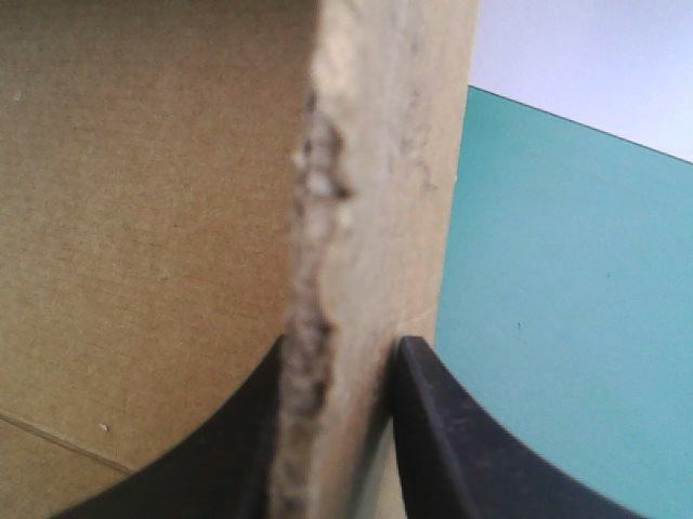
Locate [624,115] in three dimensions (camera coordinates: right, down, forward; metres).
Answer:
(0.263, -0.113, 0.509)

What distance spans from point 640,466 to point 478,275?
179 mm

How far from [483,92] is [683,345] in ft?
0.96

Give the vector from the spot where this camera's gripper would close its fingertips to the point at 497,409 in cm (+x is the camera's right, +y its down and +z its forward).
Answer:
(11.4, 10.1, 28.8)

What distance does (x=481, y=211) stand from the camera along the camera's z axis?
0.49 m

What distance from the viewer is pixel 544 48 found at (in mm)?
556

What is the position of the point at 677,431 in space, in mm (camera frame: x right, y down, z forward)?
(239, 142, 388)

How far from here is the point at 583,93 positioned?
0.53m

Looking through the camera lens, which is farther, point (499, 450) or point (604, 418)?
point (604, 418)

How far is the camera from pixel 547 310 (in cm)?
43.9

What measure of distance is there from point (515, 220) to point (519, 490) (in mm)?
436

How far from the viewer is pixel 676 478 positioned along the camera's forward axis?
0.38 meters

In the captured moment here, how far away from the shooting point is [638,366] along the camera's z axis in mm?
412

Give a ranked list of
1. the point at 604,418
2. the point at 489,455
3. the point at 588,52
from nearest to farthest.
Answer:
the point at 489,455 < the point at 604,418 < the point at 588,52

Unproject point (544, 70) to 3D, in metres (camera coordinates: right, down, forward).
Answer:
(0.200, -0.165, 0.544)

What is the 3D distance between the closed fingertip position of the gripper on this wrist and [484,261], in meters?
0.36

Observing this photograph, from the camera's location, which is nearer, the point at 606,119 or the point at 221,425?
the point at 221,425

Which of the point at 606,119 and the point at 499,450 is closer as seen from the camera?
the point at 499,450

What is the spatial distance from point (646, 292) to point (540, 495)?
1.418 feet

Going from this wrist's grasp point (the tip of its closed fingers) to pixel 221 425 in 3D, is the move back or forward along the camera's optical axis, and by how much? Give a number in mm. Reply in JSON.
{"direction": "back", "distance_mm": 41}

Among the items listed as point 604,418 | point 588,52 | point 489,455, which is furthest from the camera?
point 588,52

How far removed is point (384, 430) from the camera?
127 mm

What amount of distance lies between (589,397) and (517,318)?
7.7cm

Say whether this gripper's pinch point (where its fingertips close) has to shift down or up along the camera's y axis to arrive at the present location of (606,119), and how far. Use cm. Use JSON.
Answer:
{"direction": "up", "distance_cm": 14.1}

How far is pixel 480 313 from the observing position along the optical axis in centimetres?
44.5

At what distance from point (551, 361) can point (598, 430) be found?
0.06 meters

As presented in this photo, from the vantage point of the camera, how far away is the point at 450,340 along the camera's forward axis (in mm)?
438
